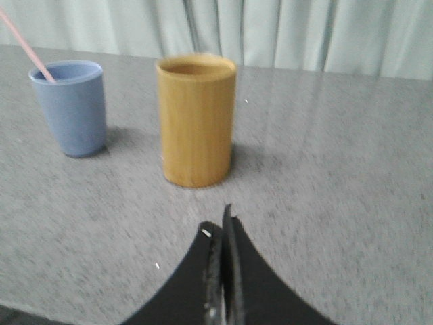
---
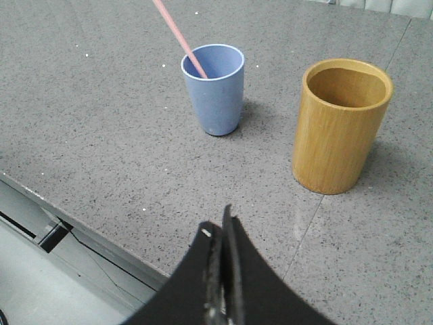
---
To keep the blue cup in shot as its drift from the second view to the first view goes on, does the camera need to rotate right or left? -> Left
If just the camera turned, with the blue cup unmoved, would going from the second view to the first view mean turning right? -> Yes
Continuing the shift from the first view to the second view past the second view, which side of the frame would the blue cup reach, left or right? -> Right
